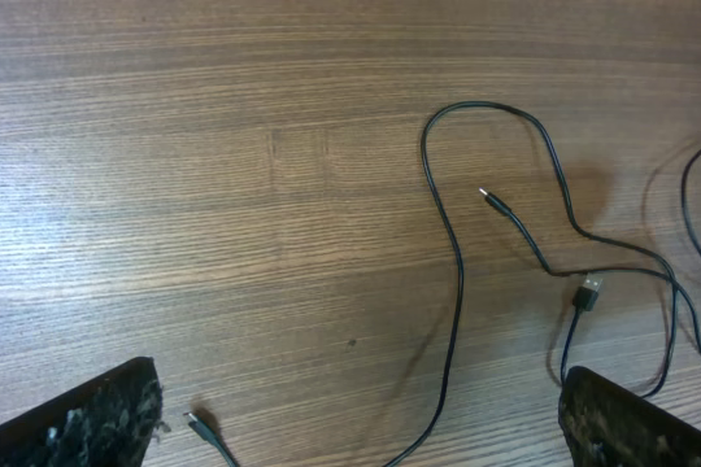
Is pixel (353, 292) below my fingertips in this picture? no
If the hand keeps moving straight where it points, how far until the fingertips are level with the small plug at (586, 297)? 206 mm
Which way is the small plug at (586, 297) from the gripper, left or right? right
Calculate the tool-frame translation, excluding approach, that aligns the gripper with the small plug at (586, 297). right by 176 mm / down by 119 mm
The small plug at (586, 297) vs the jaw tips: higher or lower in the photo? higher
